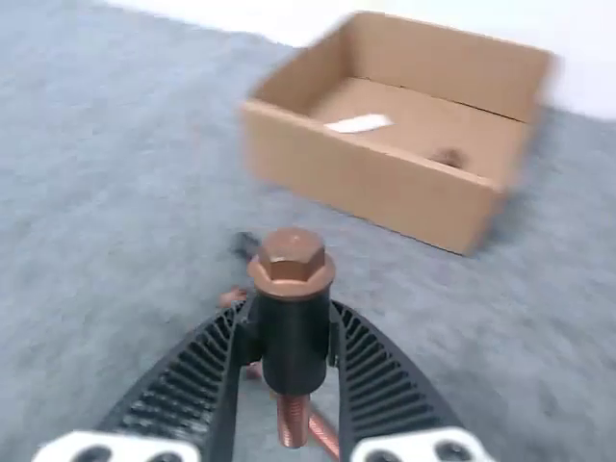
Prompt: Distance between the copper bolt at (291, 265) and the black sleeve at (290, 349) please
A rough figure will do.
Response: around 0.03 m

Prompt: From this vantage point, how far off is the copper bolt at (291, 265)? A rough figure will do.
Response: around 0.11 m

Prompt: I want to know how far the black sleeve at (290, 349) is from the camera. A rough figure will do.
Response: around 0.12 m

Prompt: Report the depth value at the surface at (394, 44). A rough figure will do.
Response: around 0.42 m

